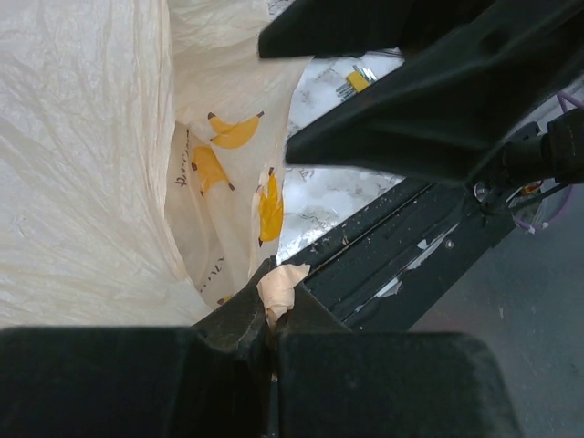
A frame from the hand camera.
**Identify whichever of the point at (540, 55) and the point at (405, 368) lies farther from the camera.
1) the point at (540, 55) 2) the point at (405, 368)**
1)

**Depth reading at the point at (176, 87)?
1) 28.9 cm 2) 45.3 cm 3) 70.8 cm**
1)

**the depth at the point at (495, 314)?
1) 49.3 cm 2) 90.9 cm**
1)

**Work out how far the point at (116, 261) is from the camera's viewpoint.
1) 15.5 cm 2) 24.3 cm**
1)

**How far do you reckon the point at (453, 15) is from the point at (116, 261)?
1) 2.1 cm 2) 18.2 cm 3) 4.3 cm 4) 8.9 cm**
2)

